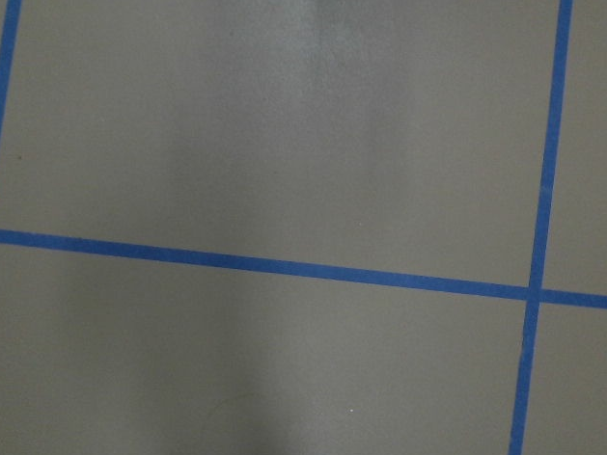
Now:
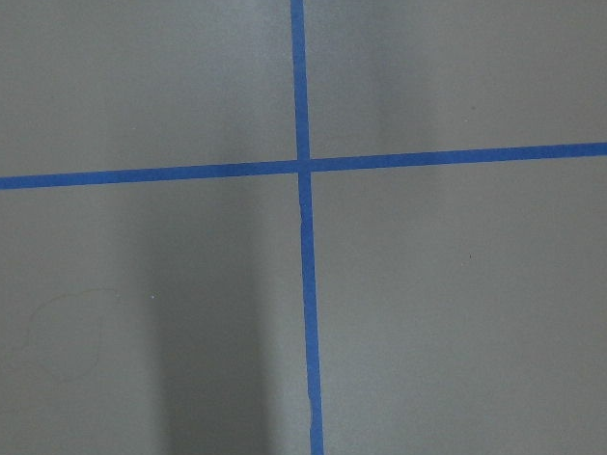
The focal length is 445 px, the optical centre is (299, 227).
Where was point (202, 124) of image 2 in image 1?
[434, 232]
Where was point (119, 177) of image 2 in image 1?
[334, 274]
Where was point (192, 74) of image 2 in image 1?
[432, 176]
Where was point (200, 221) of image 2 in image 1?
[415, 336]
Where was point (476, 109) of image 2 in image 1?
out of view
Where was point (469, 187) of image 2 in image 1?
out of view
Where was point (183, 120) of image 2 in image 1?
[415, 223]
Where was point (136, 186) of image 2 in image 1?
[352, 287]
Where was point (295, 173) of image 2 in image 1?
[523, 301]
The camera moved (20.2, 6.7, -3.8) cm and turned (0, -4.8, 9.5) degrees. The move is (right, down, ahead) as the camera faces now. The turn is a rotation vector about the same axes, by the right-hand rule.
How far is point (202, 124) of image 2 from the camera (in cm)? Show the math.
Match in image 1: (434, 232)
Lens distortion: small
Without the rotation = (434, 232) rotated by (0, 4.8, -9.5) degrees = (475, 206)
Shift in x = 475 - 202 = 273 px
Pixels from centre = 475 - 299 = 176 px
Depth = (focal length × move right - pixels from centre × move ahead) / shift = (445 × 20.2 - 176 × (-3.8)) / 273 = (8989 - (-668.8)) / 273 = 9657.8 / 273 = 35.4 cm
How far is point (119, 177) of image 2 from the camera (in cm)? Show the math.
Match in image 1: (334, 274)
Lens distortion: small
Without the rotation = (334, 274) rotated by (0, 4.8, -9.5) degrees = (379, 265)
Shift in x = 379 - 119 = 260 px
Pixels from centre = 379 - 299 = 80 px
Depth = (focal length × move right - pixels from centre × move ahead) / shift = (445 × 20.2 - 80 × (-3.8)) / 260 = (8989 - (-304)) / 260 = 9293 / 260 = 35.7 cm
